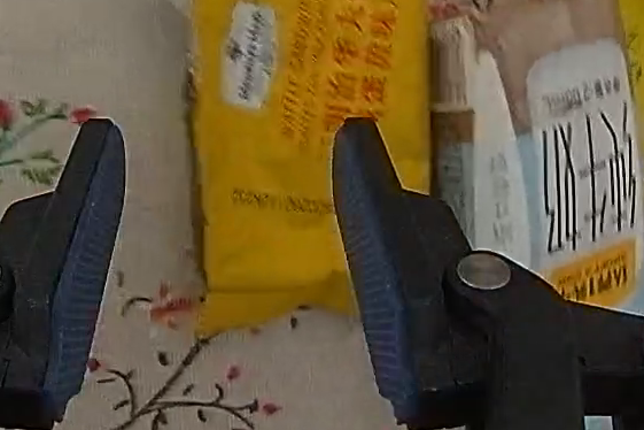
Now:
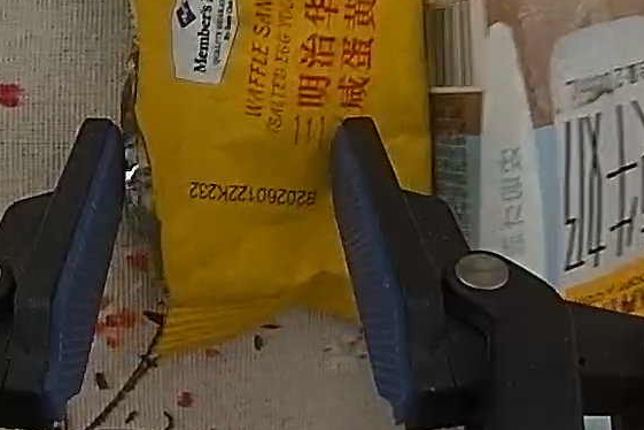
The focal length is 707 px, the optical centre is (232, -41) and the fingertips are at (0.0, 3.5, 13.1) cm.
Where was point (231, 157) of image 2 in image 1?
[268, 171]
